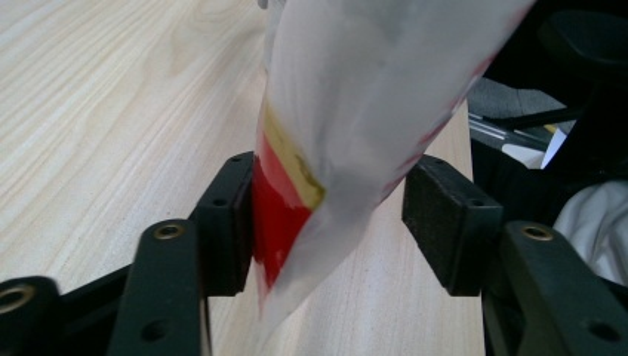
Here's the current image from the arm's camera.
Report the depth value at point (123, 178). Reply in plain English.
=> Looking through the camera, point (123, 178) is about 7.4 in away.
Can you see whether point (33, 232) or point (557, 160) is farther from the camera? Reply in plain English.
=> For point (33, 232) versus point (557, 160), the deeper object is point (557, 160).
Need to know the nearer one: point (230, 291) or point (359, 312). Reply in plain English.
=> In the comparison between point (230, 291) and point (359, 312), the closer to the camera is point (230, 291).
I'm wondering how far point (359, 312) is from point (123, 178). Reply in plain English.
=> Straight-line distance, point (123, 178) to point (359, 312): 6.1 in.
